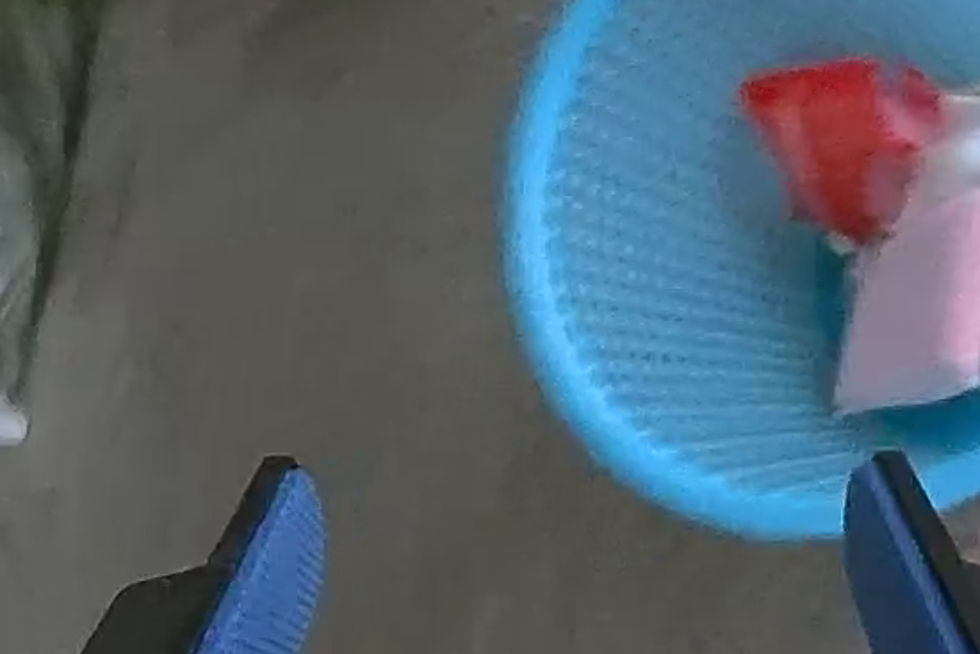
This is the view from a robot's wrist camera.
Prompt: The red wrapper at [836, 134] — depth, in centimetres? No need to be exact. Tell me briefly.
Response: Relative to the camera, the red wrapper at [836, 134] sits at a depth of 47 centimetres.

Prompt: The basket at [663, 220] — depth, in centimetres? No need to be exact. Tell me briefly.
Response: Relative to the camera, the basket at [663, 220] sits at a depth of 45 centimetres.

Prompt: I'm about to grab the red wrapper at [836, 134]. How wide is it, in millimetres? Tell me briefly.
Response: Width-wise, the red wrapper at [836, 134] comes in at 84 millimetres.

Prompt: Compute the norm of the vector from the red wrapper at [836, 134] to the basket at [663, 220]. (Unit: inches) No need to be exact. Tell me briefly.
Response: The distance from the red wrapper at [836, 134] to the basket at [663, 220] is 3 inches.

